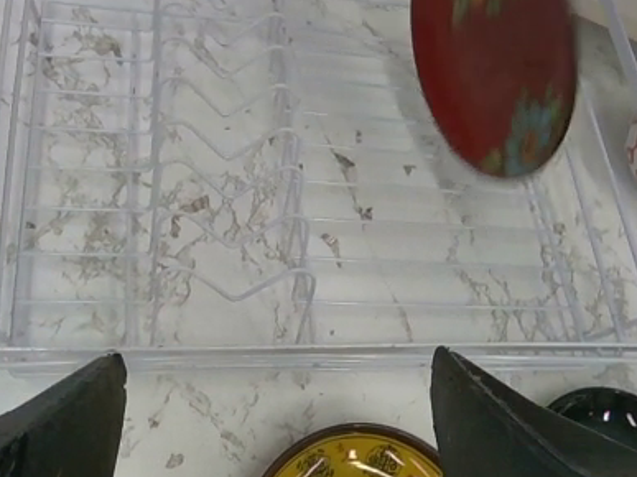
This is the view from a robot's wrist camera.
**Distance from the jaw tips to the dark red floral plate at (492,28) along the approach axis? Tell me briefly.**
Roughly 23.9 centimetres ahead of the tips.

**Is the dark red floral plate at (492,28) sitting left or right of the fingertips? Tell me briefly.**
Going by the photo, right.

